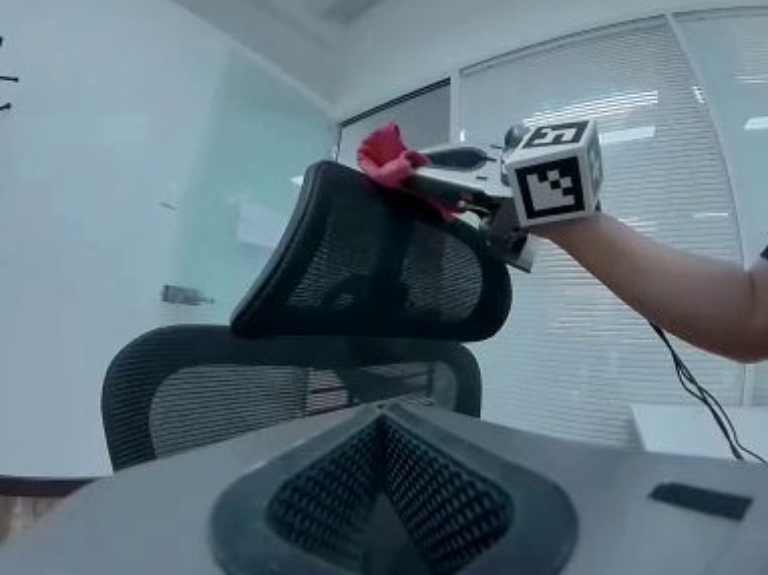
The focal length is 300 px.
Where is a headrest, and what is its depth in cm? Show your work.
Location: (374, 264)
Endpoints: (370, 335), (373, 184)
Apparent span = sqrt((373 - 370)**2 + (335 - 184)**2) = 151 px
Actual span ~ 16.4 cm
Distance from the camera = focal length * actual span / apparent span = 300 * 16.4 / 151 = 32.6 cm
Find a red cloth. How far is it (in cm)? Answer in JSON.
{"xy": [387, 153], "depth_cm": 32.5}
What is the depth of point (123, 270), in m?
1.100
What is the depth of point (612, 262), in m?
0.244
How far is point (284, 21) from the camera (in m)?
1.914
